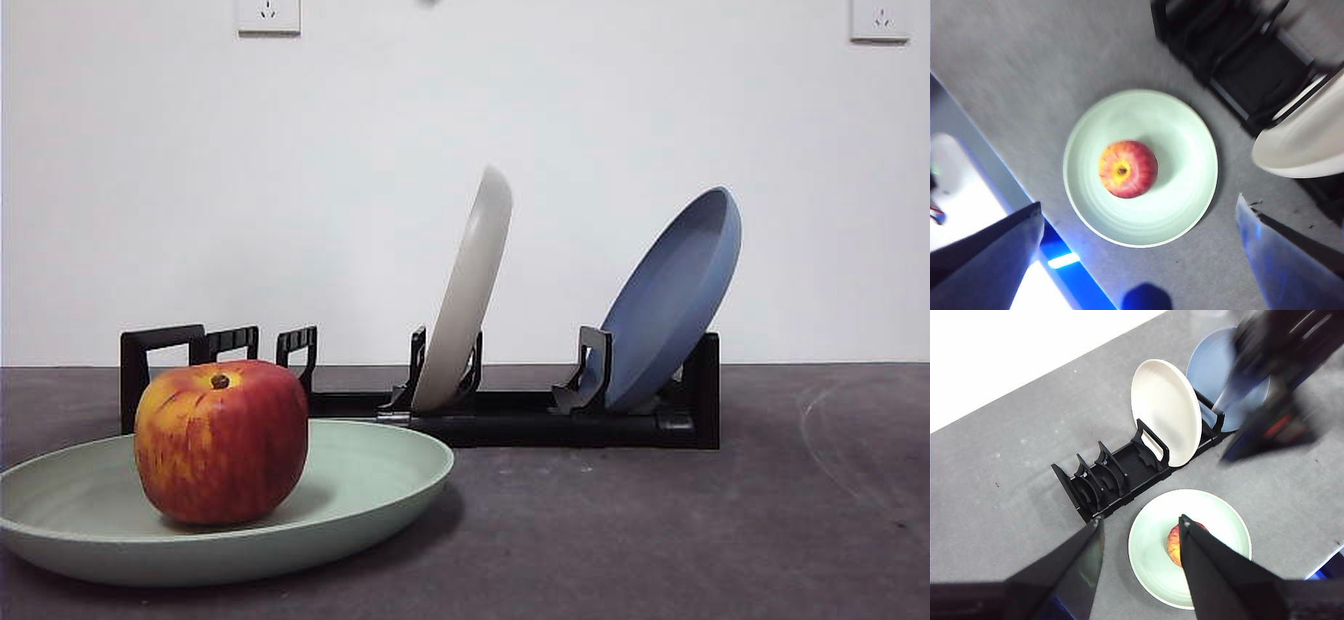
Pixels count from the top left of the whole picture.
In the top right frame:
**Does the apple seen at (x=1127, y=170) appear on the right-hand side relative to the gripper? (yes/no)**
no

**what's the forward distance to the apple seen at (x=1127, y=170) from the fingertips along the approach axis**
Approximately 7.4 in.

